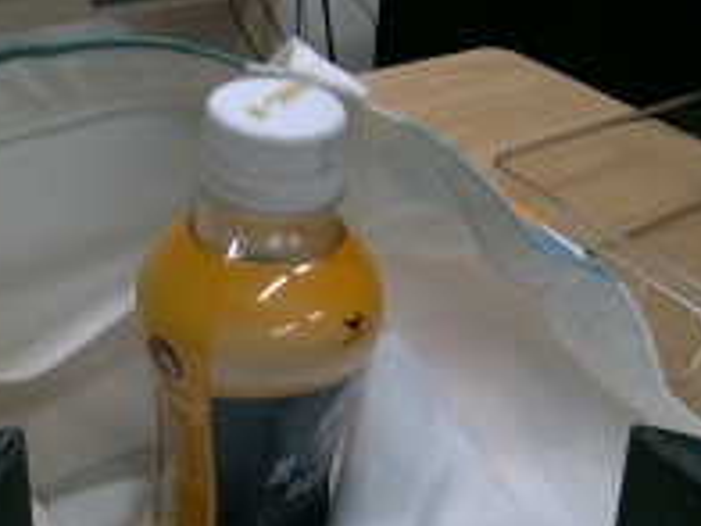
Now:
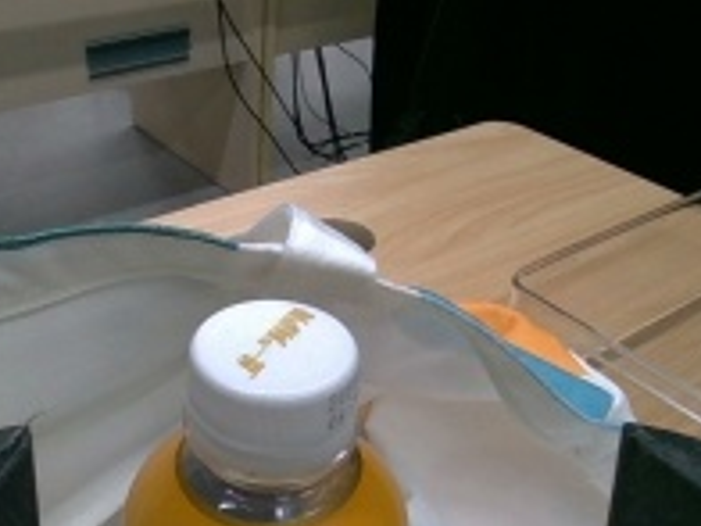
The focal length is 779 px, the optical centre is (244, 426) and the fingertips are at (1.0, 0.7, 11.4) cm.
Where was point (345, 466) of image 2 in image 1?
[331, 227]
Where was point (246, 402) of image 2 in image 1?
[253, 140]
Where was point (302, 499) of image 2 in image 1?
[295, 242]
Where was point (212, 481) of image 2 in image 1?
[220, 230]
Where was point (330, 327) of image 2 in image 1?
[324, 98]
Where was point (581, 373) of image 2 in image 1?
[551, 240]
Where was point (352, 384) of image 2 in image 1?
[340, 137]
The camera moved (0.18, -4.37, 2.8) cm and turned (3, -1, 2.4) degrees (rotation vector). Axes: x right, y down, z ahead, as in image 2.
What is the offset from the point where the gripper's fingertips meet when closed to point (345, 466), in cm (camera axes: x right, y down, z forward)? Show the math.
In image 1: (331, 227)
Lens distortion: small
Without the rotation = (331, 227) rotated by (-3, 1, -2.4) degrees = (336, 266)
Shift in y = 266 - 466 = -200 px
Pixels from centre = 266 - 426 = -160 px
Depth = (focal length * move down - pixels from centre * move ahead) / shift = (779 * (-4.37) - (-160) * 2.8) / (-200) = (-3404.23 - (-448)) / (-200) = -2956.23 / (-200) = 14.8 cm
Right of the camera = (x - centre x) * depth / focal length = (345 - 244) * 14.8 / 779 = 1.9 cm
Down from the camera = (y - centre y) * depth / focal length = (466 - 426) * 14.8 / 779 = 0.8 cm
From the fingertips = (right, down, depth) - fingertips = (1.9, 0.8, 14.8) - (1.0, 0.7, 11.4) = (0.9, 0.1, 3.4) cm
If I closed now, would that point be between the fingertips? no
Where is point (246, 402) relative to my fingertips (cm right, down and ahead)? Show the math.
In image 1: (253, 140)
Lens distortion: small
Without the rotation = (253, 140) rotated by (-3, 1, -2.4) degrees = (255, 185)
Shift in y = 185 - 402 = -217 px
Pixels from centre = 185 - 426 = -241 px
Depth = (focal length * move down - pixels from centre * move ahead) / shift = (779 * (-4.37) - (-241) * 2.8) / (-217) = (-3404.23 - (-674.8)) / (-217) = -2729.43 / (-217) = 12.6 cm
Right of the camera = (x - centre x) * depth / focal length = (246 - 244) * 12.6 / 779 = 0.0 cm
Down from the camera = (y - centre y) * depth / focal length = (402 - 426) * 12.6 / 779 = -0.4 cm
From the fingertips = (right, down, depth) - fingertips = (0.0, -0.4, 12.6) - (1.0, 0.7, 11.4) = (-1.0, -1.1, 1.2) cm
If I closed now, would that point be between the fingertips? maybe
